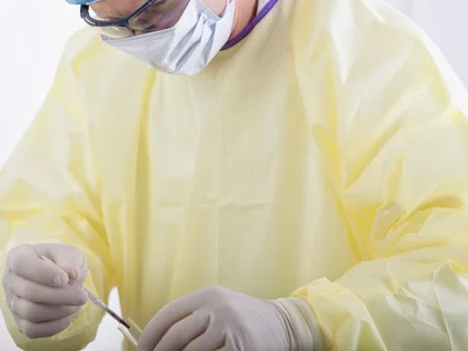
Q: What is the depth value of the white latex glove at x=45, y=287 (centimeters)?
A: 138.4 cm.
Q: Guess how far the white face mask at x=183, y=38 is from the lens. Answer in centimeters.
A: 138.4 cm.
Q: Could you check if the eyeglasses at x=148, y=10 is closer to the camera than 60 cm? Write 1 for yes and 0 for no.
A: 0
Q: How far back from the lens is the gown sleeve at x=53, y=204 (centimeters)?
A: 151.8 cm.
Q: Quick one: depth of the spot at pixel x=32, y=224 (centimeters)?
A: 150.3 cm.
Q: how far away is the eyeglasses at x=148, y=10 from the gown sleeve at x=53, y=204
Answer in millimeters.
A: 310 mm.
